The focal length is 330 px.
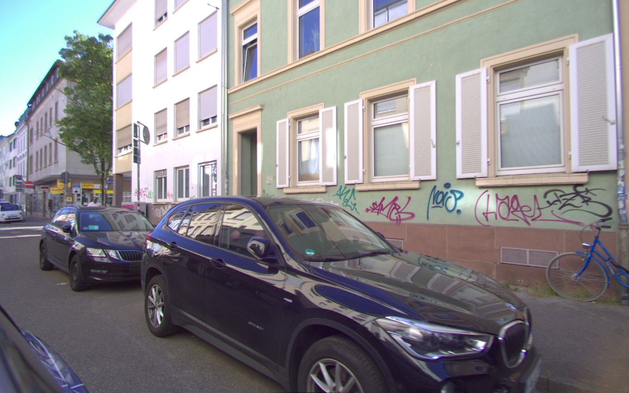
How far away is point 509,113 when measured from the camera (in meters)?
5.67

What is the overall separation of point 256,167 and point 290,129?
3.04m

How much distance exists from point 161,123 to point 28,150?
3863cm

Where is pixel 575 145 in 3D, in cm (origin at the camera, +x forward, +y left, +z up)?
(485, -394, 72)

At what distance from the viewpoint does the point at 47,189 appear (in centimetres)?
3124

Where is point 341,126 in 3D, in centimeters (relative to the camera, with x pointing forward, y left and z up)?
(776, -75, 158)

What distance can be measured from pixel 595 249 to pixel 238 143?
913 cm

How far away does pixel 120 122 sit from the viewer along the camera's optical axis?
59.7ft

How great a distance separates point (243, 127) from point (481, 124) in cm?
703

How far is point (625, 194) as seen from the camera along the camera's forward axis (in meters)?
4.49

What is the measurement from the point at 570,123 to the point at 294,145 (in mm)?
5963

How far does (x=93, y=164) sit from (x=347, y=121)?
1001 inches

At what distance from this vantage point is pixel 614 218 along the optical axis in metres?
4.58

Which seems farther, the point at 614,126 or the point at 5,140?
the point at 5,140

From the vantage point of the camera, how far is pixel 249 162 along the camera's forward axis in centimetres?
1112

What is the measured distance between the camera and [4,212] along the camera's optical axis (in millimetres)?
26810

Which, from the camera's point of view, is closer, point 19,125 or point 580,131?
point 580,131

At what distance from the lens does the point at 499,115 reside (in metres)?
5.66

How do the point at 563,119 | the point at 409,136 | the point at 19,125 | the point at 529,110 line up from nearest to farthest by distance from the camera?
the point at 563,119
the point at 529,110
the point at 409,136
the point at 19,125

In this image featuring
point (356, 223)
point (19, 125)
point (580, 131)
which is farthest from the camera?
point (19, 125)

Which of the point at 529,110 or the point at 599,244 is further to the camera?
the point at 529,110

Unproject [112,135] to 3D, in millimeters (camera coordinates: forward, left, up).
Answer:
(22337, 13463, 3960)

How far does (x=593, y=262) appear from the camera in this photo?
14.8ft
